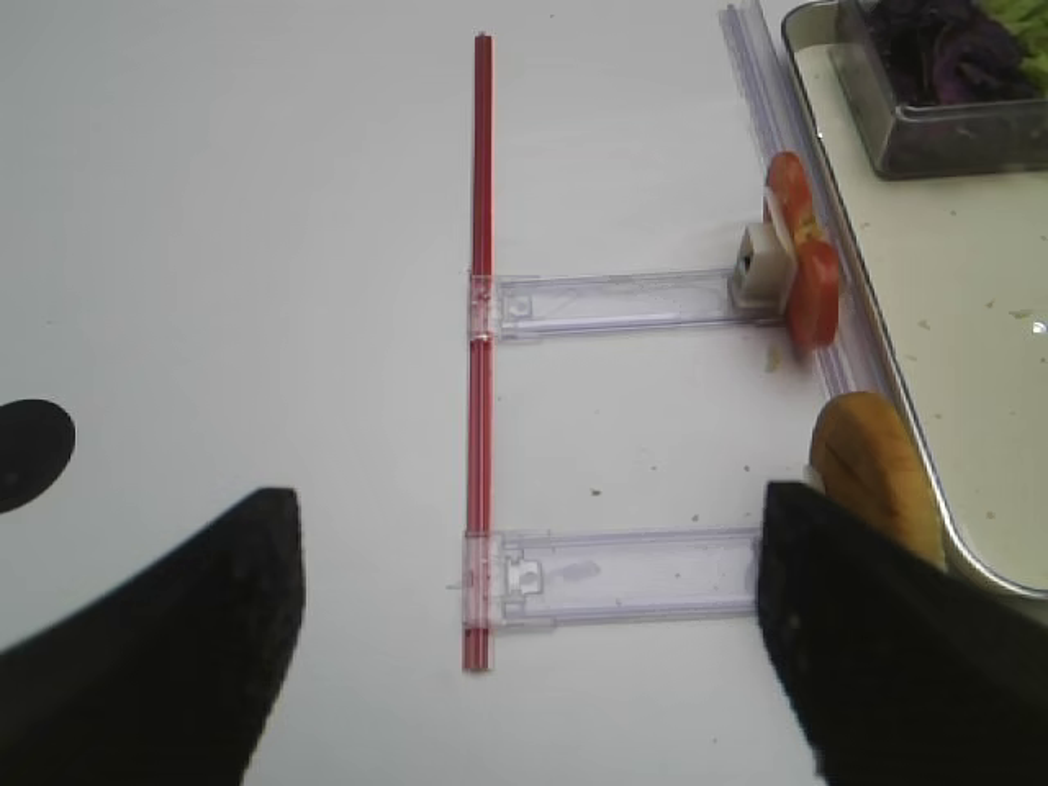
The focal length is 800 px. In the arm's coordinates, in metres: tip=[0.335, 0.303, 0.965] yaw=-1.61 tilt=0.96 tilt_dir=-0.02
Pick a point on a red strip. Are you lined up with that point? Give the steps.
Red strip: pixel (478, 495)
Where the gripper would land if lowered vertically: (541, 740)
Error right in the picture ~ -0.024 m
Error up in the picture ~ 0.089 m
Picture right, in the arm's axes = (cos(yaw), sin(yaw)) = (cos(-1.61), sin(-1.61)) = (-0.039, -0.999)
Picture up, in the arm's axes = (-sin(yaw), cos(yaw)) = (0.999, -0.039)
Move = error right * picture right + error up * picture up = -0.024 * (-0.039, -0.999) + 0.089 * (0.999, -0.039) = (0.090, 0.021) m
Target = tip + move = (0.335, 0.303) + (0.090, 0.021) = (0.425, 0.324) m
Distance to move = sqrt(0.090**2 + 0.021**2) = 0.092 m
Lined up (within 0.02 m)? 0.092 >= 0.02, so no
